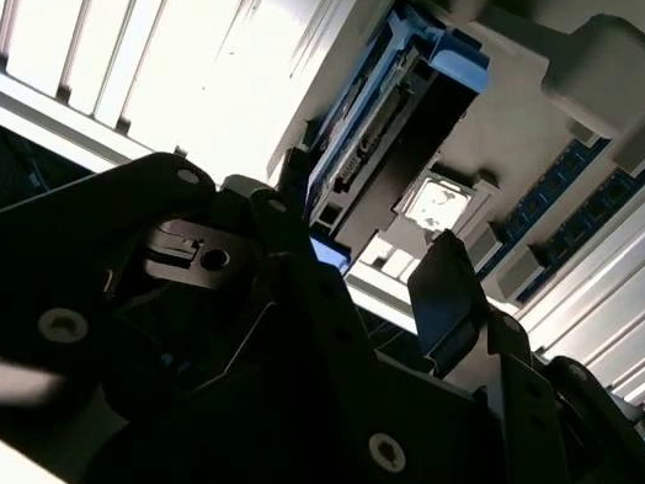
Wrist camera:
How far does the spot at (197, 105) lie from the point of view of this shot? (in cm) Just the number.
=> 30.9
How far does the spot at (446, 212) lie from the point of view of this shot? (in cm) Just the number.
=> 31.5
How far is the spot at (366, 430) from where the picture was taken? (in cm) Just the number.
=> 6.5
